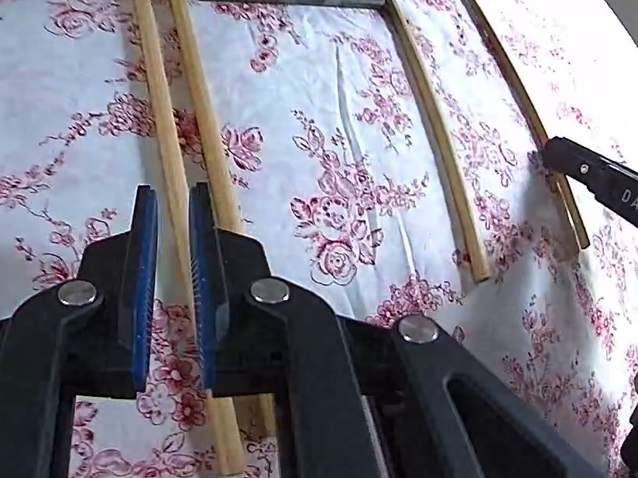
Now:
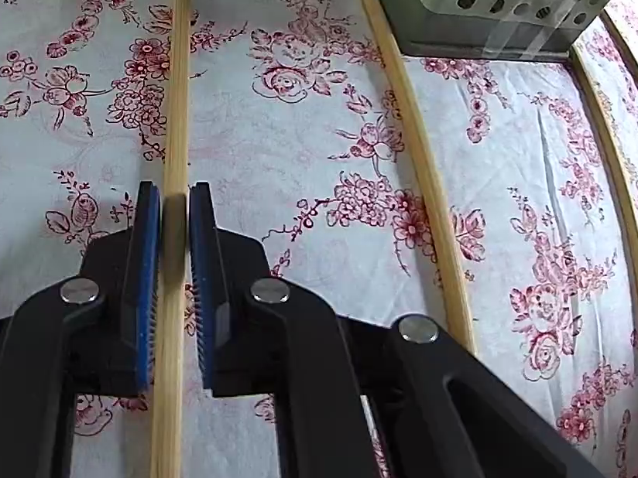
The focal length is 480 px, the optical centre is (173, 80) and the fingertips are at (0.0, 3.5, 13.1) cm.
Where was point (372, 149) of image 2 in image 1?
[148, 75]
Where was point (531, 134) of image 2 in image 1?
[325, 66]
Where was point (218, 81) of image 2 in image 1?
[17, 23]
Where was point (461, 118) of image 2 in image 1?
[245, 51]
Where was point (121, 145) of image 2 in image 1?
out of view
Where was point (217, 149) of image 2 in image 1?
[10, 74]
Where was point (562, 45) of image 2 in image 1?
out of view
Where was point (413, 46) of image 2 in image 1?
out of view
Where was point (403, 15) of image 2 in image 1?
out of view
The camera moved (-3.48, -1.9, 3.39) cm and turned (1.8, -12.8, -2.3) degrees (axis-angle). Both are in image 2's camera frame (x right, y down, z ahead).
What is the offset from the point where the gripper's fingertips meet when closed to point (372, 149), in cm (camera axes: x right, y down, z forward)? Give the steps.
In image 1: (148, 75)
Lens distortion: too large to triangulate
Depth by eye ~ 14.9 cm
Right of the camera ~ 6.6 cm
Down from the camera ~ 2.3 cm
Offset = (right, down, depth) - fingertips = (6.6, 2.3, 14.9) - (0.0, 3.5, 13.1) = (6.6, -1.2, 1.8) cm
Between the fingers? no
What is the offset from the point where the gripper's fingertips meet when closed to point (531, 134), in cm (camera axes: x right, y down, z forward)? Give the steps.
In image 1: (325, 66)
Lens distortion: too large to triangulate
Depth by eye ~ 16.1 cm
Right of the camera ~ 15.2 cm
Down from the camera ~ 2.3 cm
Offset = (right, down, depth) - fingertips = (15.2, 2.3, 16.1) - (0.0, 3.5, 13.1) = (15.2, -1.2, 3.0) cm
Between the fingers? no
